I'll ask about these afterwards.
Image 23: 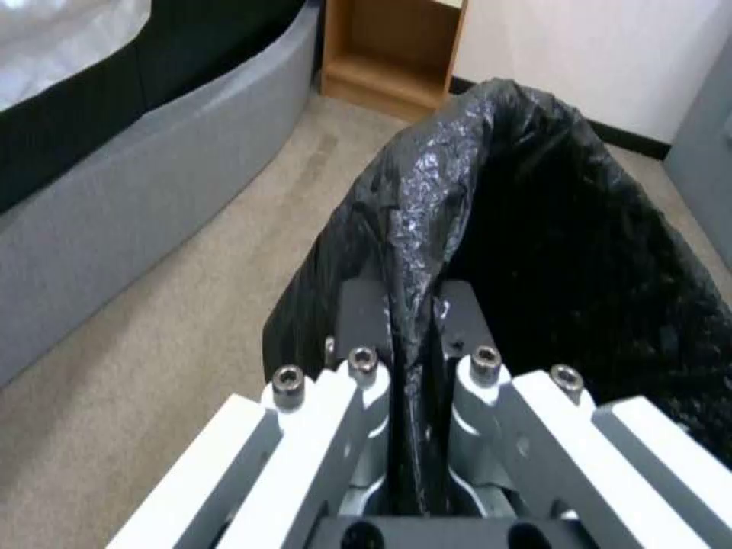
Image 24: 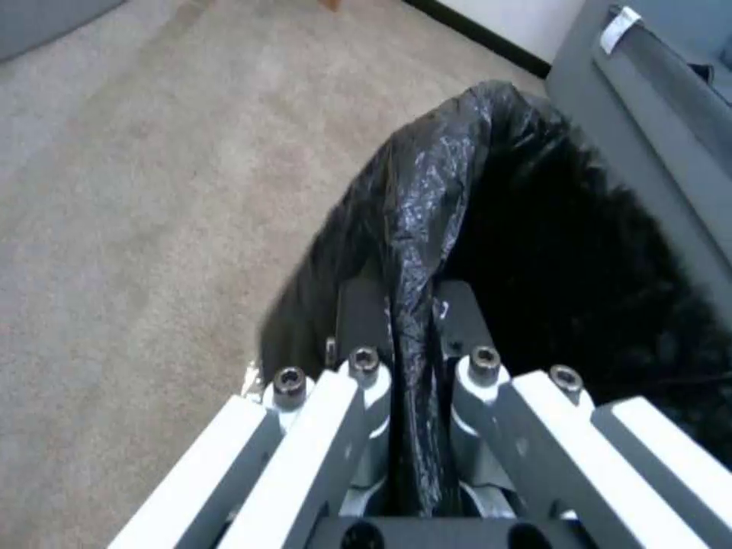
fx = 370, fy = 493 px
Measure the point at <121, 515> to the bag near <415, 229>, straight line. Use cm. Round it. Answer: 37 cm
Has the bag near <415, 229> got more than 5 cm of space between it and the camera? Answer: yes
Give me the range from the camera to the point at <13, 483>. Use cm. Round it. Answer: 32 cm
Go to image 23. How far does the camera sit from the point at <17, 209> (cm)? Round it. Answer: 42 cm
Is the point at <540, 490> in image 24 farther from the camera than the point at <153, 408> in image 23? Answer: no
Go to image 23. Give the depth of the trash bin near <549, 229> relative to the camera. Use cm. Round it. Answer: 23 cm
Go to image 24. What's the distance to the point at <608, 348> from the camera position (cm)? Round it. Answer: 22 cm
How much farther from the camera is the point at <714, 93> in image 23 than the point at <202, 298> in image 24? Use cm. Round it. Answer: 69 cm
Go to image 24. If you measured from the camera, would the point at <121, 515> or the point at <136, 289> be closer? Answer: the point at <121, 515>
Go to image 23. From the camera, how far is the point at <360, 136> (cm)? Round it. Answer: 107 cm
